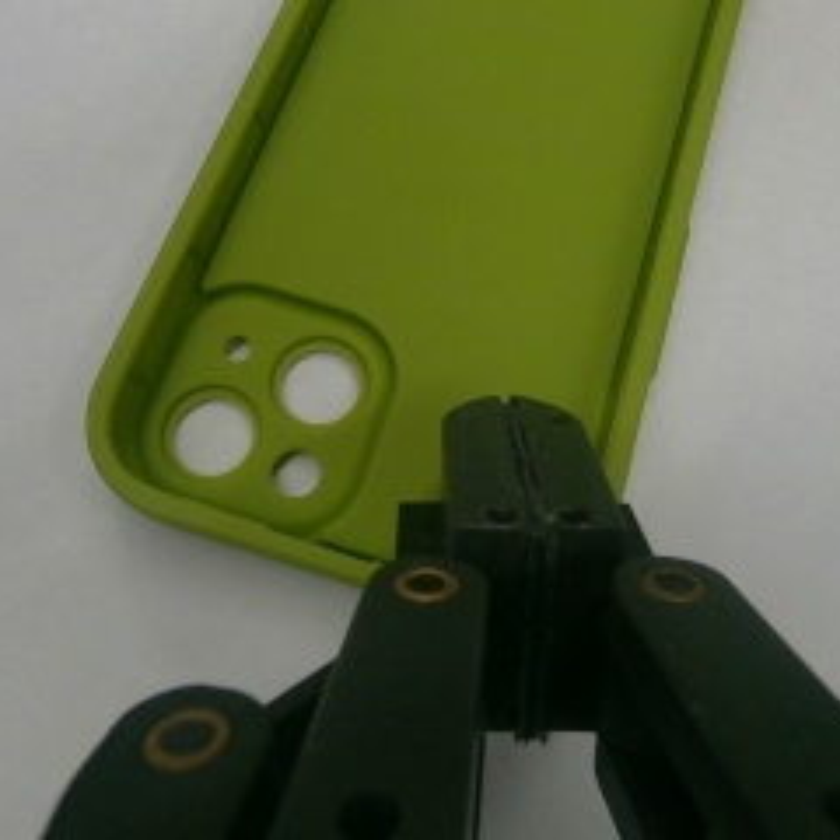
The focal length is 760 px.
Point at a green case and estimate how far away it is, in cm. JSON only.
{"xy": [428, 232], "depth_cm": 11.9}
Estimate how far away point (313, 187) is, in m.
0.12
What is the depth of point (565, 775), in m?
0.10
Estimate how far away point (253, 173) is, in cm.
12.1
